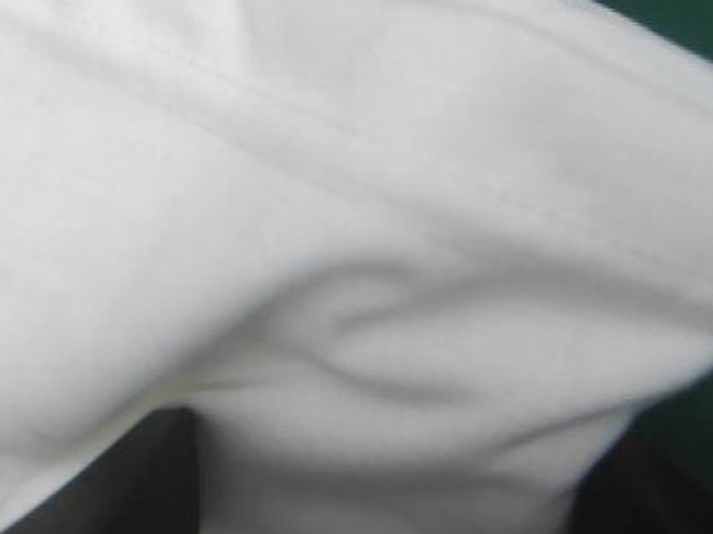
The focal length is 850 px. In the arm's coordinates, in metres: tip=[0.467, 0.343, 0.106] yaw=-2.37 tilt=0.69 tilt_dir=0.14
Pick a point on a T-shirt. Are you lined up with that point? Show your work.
T-shirt: at (308, 186)
Where the gripper would land, going straight down: (384, 473)
Error right in the image: about -0.001 m
Error up in the image: about 0.040 m
Image right, in the arm's axes = (cos(yaw), sin(yaw)) = (cos(-2.37), sin(-2.37)) = (-0.717, -0.697)
Image up, in the arm's axes = (-sin(yaw), cos(yaw)) = (0.697, -0.717)
Move = error right * image right + error up * image up = -0.001 * (-0.717, -0.697) + 0.040 * (0.697, -0.717) = (0.029, -0.028) m
Target = tip + move = (0.467, 0.343) + (0.029, -0.028) = (0.496, 0.315) m
Distance to move = sqrt(0.029^2 + (-0.028)^2) = 0.040 m
Lined up (within 0.02 m)? 0.040 >= 0.02, so no
